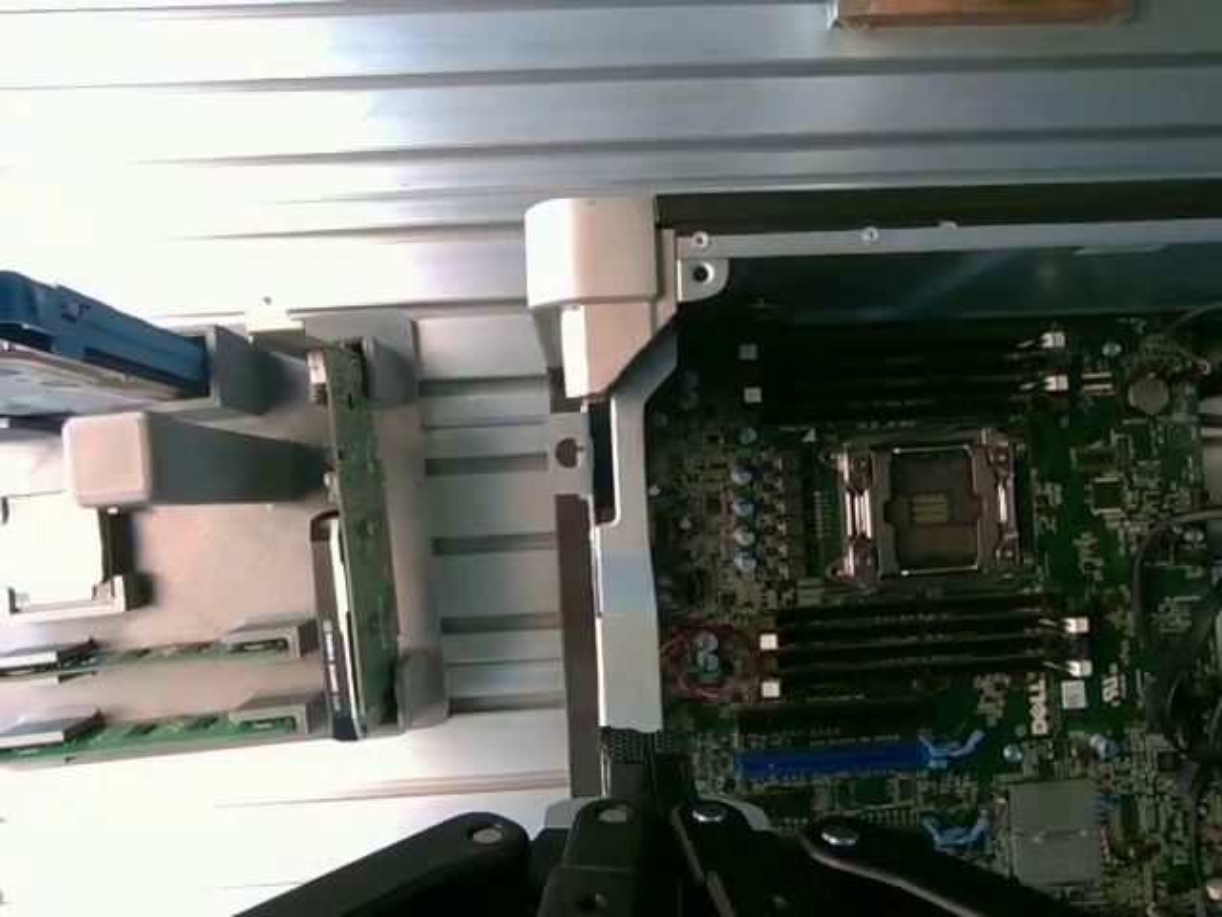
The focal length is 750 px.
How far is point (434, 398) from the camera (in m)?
0.381
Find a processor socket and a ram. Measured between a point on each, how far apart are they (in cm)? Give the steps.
Processor socket: pixel (917, 501), depth ≈ 36.3 cm
Ram: pixel (134, 661), depth ≈ 34.6 cm
Difference across the image ≈ 37.7 cm
Depth difference = 36.3 - 34.6 = 1.7 cm
Straight-line distance = √(difference across the image² + depth difference²) = √(37.7² + 1.7²) = 37.7 cm
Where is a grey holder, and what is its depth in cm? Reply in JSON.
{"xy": [155, 469], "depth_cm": 23.5}
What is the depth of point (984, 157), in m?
0.393
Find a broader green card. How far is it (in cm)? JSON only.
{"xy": [358, 518], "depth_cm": 31.2}
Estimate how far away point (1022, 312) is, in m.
0.361
